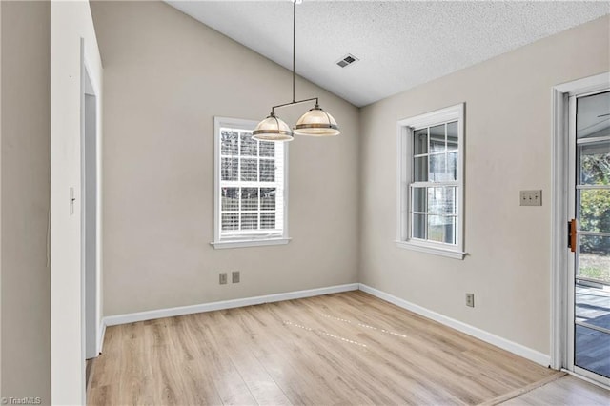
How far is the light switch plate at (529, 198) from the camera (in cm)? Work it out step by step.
Edges: (519, 198), (542, 198)
Real size ≈ 18.1 cm
Size in the image = 542 - 519 = 23 px
Focal length ≈ 360 px
Distance = focal length · real size / size in the image = 360 · 18.1 / 23 = 283.3 cm
